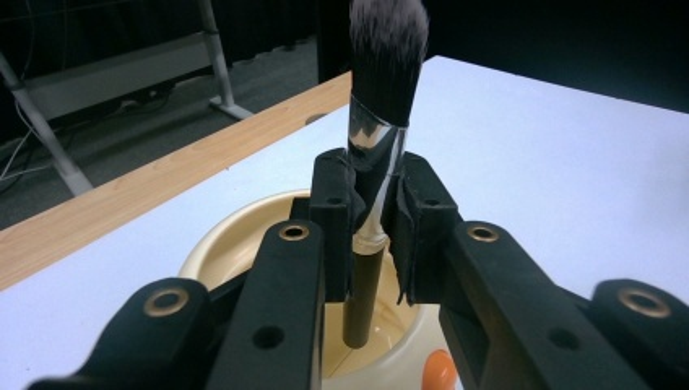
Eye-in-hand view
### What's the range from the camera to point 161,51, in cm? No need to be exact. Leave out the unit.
149

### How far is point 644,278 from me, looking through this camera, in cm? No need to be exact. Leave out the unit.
24

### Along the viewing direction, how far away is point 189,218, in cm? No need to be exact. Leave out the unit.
29

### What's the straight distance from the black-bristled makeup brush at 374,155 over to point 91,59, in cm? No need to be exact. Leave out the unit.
164

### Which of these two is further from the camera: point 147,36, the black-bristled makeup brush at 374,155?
point 147,36

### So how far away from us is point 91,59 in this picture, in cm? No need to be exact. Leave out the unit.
132

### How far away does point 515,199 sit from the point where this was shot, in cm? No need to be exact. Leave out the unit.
30

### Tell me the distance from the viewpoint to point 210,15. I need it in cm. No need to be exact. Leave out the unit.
151

